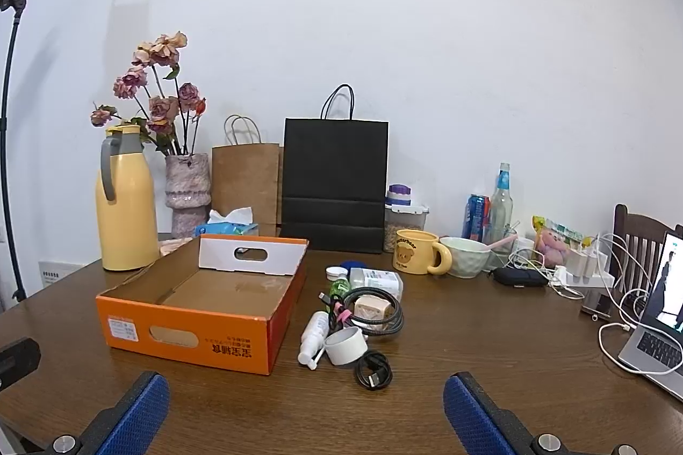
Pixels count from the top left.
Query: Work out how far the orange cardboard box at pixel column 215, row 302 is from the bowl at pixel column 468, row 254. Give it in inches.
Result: The vector from the orange cardboard box at pixel column 215, row 302 to the bowl at pixel column 468, row 254 has a length of 19.5 in.
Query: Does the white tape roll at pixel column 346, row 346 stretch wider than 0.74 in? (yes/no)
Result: yes
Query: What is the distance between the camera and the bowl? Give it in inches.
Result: The bowl is at a depth of 24.4 in.
